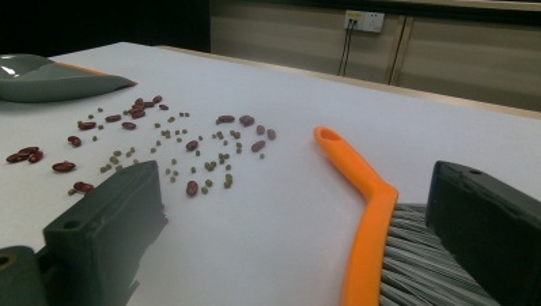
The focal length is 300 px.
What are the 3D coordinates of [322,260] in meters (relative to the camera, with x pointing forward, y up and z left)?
(0.168, -0.061, -0.030)

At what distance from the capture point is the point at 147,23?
1374 millimetres

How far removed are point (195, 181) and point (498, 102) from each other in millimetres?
1482

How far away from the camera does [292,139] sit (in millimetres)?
290

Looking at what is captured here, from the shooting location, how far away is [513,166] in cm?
26.2

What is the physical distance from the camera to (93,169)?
23.5 cm

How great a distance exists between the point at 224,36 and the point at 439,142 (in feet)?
5.33

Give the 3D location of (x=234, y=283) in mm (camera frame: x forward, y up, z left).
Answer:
(154, -68, 19)

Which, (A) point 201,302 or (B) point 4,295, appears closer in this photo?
(B) point 4,295

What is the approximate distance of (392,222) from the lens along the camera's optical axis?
0.18 m

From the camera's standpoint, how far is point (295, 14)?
58.08 inches

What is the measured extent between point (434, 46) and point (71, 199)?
148.4 cm

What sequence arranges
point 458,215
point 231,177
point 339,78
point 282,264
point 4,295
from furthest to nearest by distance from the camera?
point 339,78 → point 231,177 → point 282,264 → point 458,215 → point 4,295

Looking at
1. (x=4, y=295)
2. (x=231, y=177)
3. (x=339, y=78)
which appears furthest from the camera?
(x=339, y=78)

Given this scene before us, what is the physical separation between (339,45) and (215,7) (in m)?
0.74

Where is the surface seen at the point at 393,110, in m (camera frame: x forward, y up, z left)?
(0.359, 0.051, -0.149)

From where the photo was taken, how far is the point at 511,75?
1.21 m

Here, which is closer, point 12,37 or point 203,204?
point 203,204

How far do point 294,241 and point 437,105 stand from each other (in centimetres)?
30.4

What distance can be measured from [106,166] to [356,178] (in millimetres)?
197

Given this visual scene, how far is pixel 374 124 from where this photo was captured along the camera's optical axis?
326 mm

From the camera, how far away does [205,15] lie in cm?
136.6

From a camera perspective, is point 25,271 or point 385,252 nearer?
point 25,271
